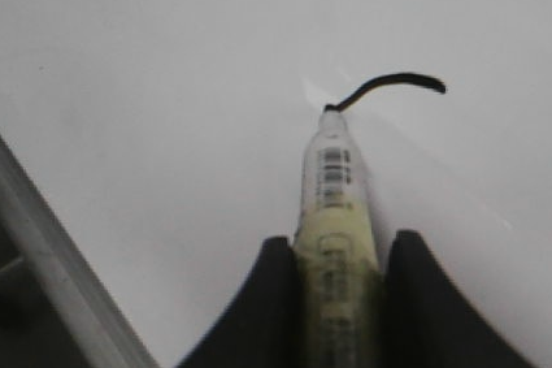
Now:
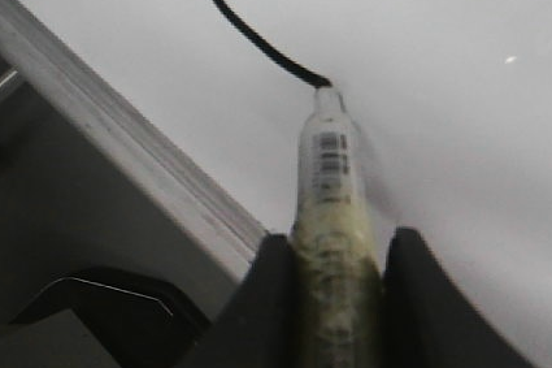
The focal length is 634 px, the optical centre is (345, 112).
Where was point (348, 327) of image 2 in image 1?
moved
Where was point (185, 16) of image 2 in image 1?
hidden
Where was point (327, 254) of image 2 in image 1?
moved
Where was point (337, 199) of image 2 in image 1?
moved
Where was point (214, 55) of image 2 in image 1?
out of view
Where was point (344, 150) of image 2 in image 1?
moved
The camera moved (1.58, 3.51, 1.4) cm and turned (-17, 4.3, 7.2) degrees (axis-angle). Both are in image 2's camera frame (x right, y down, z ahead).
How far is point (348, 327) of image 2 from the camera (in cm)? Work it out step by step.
In image 1: it moved, so can't triangulate
Depth ≈ 9.3 cm
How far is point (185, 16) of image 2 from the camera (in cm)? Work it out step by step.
In image 1: hidden, so can't triangulate
Depth ≈ 18.4 cm
